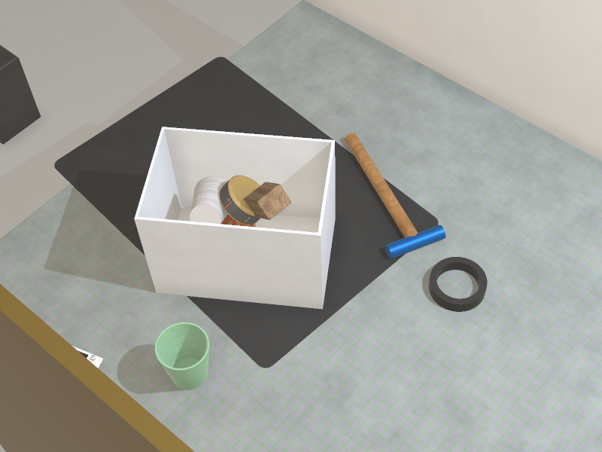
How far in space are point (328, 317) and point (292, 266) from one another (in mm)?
141

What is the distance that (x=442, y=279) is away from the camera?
1641 mm

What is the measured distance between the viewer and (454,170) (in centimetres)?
178.9

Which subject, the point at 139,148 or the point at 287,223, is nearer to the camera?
the point at 287,223

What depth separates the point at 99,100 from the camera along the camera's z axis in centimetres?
283.7

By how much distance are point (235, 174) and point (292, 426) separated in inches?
18.22

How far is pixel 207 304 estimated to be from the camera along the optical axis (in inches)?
63.96

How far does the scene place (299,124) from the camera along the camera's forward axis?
6.149 ft

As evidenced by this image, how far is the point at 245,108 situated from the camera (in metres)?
1.906

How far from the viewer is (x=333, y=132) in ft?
6.097

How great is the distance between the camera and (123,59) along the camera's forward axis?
2944 mm

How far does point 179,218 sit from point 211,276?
0.207 meters

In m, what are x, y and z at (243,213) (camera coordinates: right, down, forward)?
(-0.097, -0.021, 1.543)

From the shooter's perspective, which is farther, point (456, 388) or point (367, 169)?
point (367, 169)

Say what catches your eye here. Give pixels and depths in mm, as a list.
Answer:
- hammer [393, 206]: 1710 mm
- cup [208, 201]: 1549 mm

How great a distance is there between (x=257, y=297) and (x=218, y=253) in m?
0.139

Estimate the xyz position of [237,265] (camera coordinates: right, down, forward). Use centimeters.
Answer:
(-10.6, 6.6, 153.5)

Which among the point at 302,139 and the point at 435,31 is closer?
the point at 302,139
